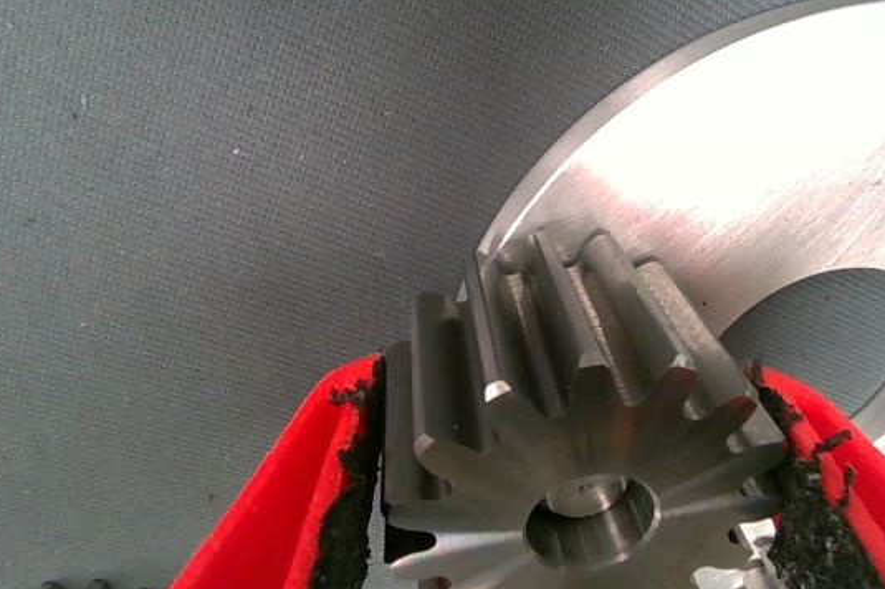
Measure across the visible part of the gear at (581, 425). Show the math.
Real span ~ 4.7 cm
Endpoints: (387, 425), (773, 425)
Apparent span = 773 - 387 = 386 px
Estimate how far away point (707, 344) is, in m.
0.08
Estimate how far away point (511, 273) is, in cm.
9.0
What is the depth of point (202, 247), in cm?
9.8
